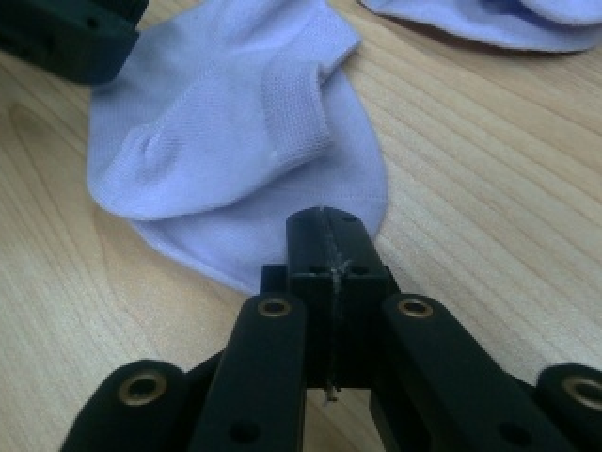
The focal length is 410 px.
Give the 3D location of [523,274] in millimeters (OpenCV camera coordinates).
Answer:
(59, 13, 111)

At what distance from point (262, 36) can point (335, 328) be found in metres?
0.098

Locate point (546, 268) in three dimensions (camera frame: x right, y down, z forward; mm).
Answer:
(65, 11, 111)

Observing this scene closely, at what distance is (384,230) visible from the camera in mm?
117

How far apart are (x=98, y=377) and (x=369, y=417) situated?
70 millimetres

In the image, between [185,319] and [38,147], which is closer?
[185,319]

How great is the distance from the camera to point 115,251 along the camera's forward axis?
0.118 meters

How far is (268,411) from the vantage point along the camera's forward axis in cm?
5.1

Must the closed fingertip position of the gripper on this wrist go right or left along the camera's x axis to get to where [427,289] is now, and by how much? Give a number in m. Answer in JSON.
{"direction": "right", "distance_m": 0.031}

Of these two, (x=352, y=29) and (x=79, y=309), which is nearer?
(x=79, y=309)

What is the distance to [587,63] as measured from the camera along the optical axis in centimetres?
13.6

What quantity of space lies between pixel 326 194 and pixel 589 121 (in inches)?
3.44

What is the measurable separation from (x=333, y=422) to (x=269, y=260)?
0.131ft

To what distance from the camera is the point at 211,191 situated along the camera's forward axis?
0.368 ft

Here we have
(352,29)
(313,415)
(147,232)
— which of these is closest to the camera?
(313,415)

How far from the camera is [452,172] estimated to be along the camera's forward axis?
0.404 feet

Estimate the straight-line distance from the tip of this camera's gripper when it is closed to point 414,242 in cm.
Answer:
2.9

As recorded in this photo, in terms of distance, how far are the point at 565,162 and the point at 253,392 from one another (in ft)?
0.379

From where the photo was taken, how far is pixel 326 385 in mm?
80

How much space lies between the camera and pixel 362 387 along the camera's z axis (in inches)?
3.11

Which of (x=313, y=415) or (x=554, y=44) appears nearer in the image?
(x=313, y=415)

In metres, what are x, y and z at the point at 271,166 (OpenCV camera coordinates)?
(-0.008, -0.016, 0.109)

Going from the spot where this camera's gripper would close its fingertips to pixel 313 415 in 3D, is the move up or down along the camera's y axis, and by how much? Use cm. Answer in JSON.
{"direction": "down", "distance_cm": 3.5}

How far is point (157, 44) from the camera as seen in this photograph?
5.64 inches

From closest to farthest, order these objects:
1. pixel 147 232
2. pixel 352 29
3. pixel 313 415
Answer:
pixel 313 415, pixel 147 232, pixel 352 29

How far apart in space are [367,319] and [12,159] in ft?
0.424

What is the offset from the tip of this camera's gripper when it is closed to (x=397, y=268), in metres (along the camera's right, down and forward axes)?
(0.023, 0.003, 0.000)
